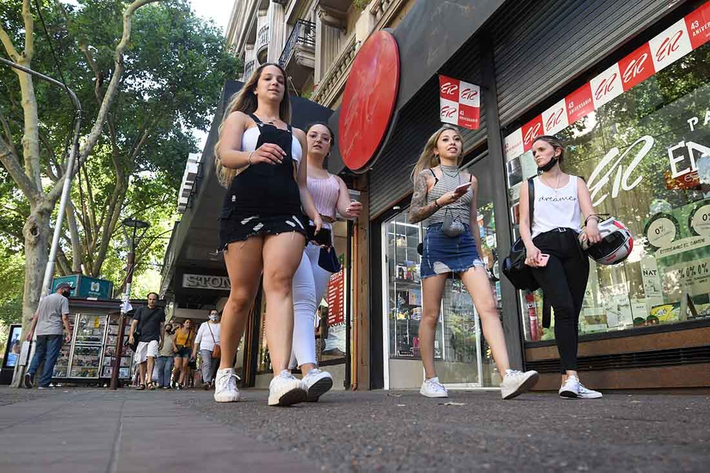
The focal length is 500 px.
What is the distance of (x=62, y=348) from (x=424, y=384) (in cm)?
1433

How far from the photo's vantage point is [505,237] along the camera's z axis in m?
5.18

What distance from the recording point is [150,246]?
1001 inches

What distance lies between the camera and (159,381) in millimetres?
12062

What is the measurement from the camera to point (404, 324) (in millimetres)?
8148

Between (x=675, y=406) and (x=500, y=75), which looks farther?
(x=500, y=75)

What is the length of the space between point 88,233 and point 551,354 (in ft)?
58.0

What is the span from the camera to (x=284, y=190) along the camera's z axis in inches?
114

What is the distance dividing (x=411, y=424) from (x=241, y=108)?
2.44 m

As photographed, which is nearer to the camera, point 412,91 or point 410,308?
point 412,91

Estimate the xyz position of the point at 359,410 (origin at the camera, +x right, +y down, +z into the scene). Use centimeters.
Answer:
(2, 80, 233)

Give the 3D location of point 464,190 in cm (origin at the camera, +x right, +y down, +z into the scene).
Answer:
(68, -29, 315)

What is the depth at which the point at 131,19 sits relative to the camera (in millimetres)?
15758

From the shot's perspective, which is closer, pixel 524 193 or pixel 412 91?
pixel 524 193

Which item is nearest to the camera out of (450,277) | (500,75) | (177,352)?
(450,277)

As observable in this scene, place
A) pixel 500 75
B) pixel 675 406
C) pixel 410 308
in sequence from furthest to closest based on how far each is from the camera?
pixel 410 308
pixel 500 75
pixel 675 406

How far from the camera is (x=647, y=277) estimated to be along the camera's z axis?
14.3ft

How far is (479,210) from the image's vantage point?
7.15 metres

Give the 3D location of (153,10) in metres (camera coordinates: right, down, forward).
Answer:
(-6.85, -7.69, 17.16)

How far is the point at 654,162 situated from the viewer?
4.46 metres

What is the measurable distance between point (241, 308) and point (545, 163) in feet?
7.67

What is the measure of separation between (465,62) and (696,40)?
2.82m

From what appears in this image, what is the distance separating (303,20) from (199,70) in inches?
183
